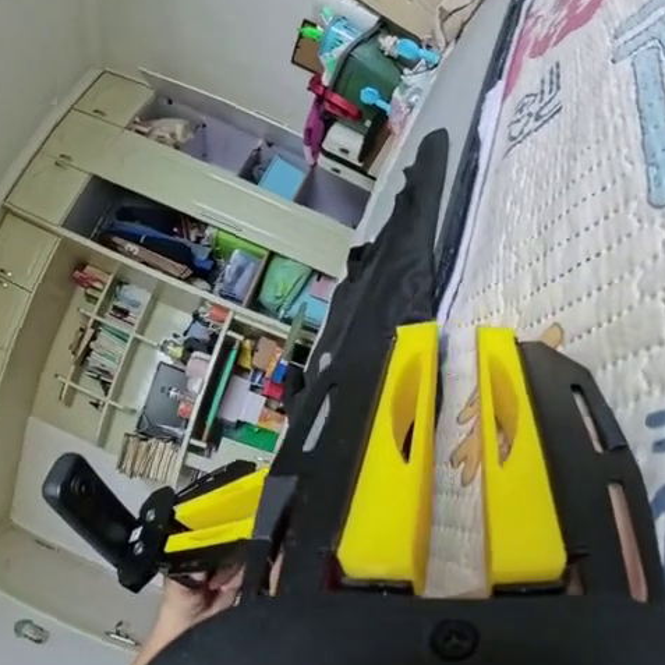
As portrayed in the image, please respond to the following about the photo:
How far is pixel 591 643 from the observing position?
34mm

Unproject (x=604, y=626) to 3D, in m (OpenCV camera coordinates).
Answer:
(0.033, 0.041, 0.035)

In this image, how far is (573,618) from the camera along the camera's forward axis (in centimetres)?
3.8

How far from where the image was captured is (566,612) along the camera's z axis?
3.9cm

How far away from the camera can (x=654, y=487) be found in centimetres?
9.5

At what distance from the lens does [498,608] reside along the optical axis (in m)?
0.043

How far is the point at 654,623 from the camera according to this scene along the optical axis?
0.107 ft

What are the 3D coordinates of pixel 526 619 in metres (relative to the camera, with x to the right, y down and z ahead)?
(0.023, 0.039, 0.040)

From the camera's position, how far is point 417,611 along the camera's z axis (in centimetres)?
4.6

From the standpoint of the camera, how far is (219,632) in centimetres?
4.9

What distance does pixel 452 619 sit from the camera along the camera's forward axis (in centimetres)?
4.4
